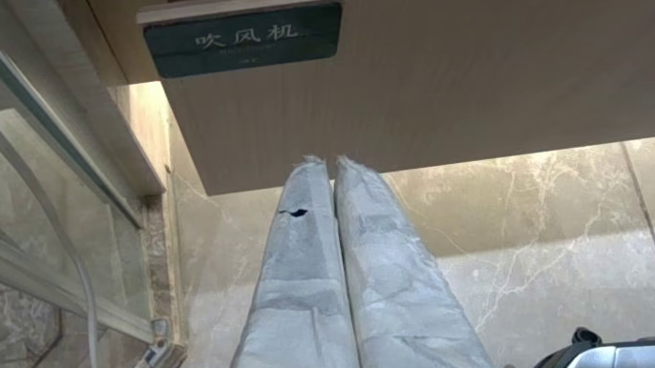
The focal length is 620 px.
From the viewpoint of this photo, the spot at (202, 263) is 67.2 centimeters away.
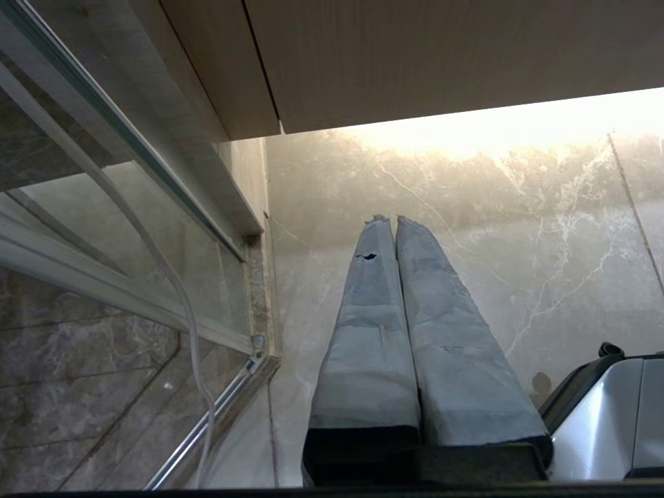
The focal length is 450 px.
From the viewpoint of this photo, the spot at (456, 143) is 68.9 centimeters away.
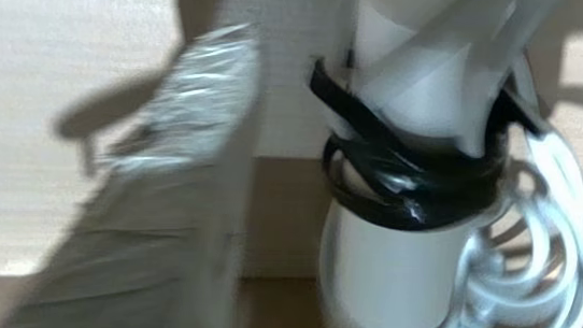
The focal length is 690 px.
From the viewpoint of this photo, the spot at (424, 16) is 14.5 centimeters away.
